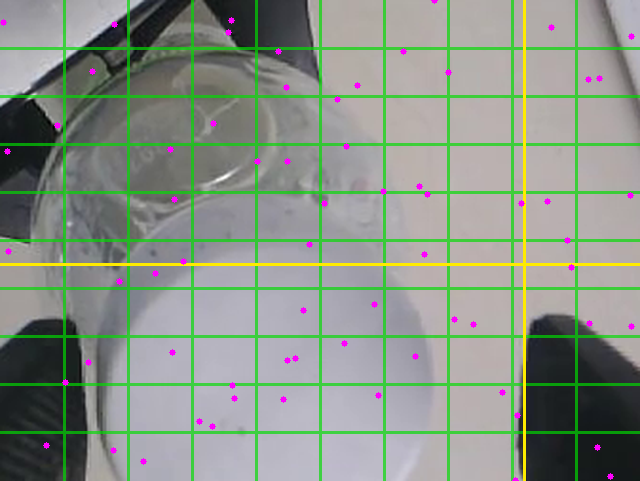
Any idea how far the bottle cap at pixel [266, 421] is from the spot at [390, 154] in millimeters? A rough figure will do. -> 224 mm
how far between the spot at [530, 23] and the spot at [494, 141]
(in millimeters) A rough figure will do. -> 43 mm
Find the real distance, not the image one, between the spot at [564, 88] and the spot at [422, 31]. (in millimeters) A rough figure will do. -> 56 mm
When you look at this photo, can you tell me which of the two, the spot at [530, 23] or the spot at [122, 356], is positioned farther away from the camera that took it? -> the spot at [530, 23]
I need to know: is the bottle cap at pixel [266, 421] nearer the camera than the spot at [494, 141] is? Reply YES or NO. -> YES
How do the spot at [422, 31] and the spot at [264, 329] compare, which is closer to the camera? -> the spot at [264, 329]
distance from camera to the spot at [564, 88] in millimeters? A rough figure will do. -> 331 mm
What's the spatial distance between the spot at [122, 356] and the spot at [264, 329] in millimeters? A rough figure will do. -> 16 mm
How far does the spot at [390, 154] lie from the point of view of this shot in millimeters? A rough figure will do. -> 324 mm
